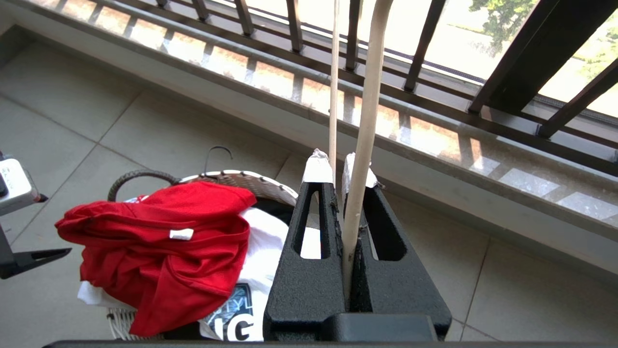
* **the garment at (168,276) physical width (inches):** 9.7
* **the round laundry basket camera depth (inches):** 21.6
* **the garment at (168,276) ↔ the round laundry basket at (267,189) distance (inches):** 8.0
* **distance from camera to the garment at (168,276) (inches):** 17.1
